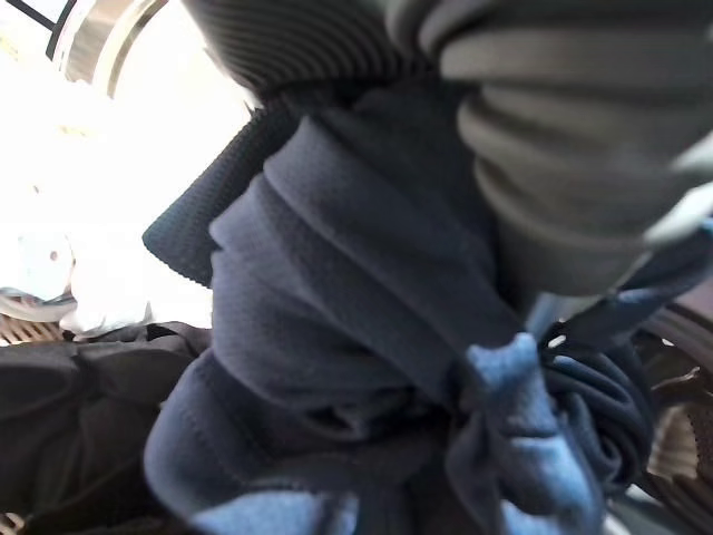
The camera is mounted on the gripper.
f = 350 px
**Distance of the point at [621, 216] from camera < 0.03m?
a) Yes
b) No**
b

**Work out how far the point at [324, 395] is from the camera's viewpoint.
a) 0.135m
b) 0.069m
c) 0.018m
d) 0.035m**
b

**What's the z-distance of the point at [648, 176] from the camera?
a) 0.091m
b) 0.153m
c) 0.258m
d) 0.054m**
d

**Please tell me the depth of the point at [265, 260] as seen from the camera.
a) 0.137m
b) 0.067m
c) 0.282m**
b

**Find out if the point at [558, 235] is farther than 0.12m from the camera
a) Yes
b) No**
b

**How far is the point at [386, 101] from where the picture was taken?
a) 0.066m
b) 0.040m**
a

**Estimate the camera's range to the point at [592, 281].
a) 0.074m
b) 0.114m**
a

